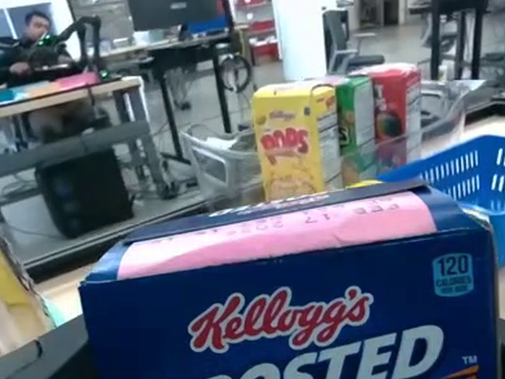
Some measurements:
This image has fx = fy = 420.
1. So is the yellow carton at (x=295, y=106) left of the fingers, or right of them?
Right
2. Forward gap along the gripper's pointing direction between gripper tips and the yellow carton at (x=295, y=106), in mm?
Around 313 millimeters
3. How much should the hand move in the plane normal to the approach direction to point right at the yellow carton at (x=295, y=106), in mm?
36 millimeters right, then 34 millimeters up
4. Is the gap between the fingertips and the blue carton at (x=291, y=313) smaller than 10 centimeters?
Yes
